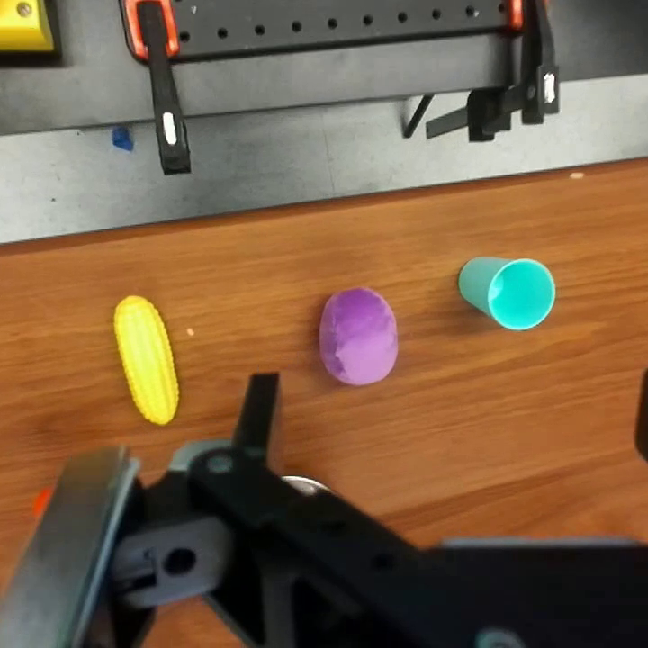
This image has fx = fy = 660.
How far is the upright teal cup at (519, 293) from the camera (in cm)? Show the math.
Real span ≈ 7.4 cm
Edge pixels: (459, 292), (555, 295)
Span in pixels = √((555 - 459)² + (295 - 292)²) = 96 px
Distance = focal length · real span / span in pixels = 660 · 7.4 / 96 = 50.9 cm
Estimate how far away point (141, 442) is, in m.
0.493
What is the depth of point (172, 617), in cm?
53.1
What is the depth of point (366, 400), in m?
0.527
